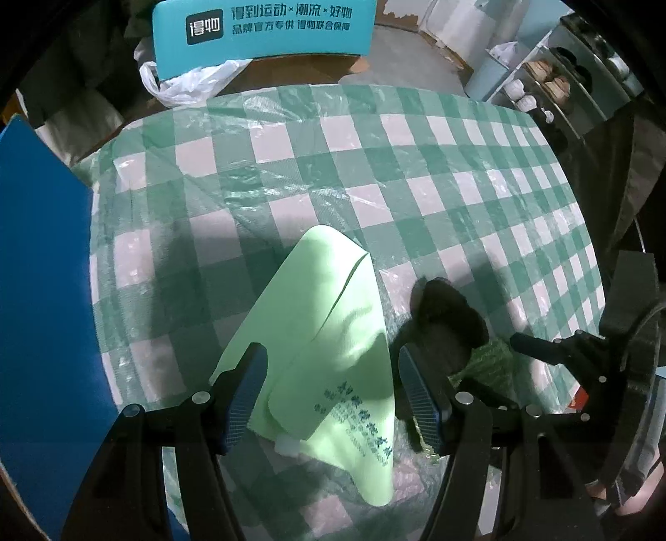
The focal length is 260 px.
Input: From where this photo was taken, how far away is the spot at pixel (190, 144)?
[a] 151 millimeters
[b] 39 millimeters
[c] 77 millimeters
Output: [a] 151 millimeters
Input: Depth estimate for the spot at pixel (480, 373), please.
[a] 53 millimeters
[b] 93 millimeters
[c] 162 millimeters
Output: [c] 162 millimeters
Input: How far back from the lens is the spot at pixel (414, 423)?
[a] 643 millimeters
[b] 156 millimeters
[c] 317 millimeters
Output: [b] 156 millimeters
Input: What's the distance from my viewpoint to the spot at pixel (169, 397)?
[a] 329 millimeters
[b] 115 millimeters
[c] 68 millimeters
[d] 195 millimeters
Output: [b] 115 millimeters
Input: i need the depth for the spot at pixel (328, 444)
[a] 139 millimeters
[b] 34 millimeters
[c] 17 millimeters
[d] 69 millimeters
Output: [a] 139 millimeters
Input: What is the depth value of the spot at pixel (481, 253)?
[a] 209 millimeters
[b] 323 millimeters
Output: [a] 209 millimeters
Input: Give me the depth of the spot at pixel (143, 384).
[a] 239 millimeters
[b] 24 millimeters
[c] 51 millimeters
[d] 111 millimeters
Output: [d] 111 millimeters
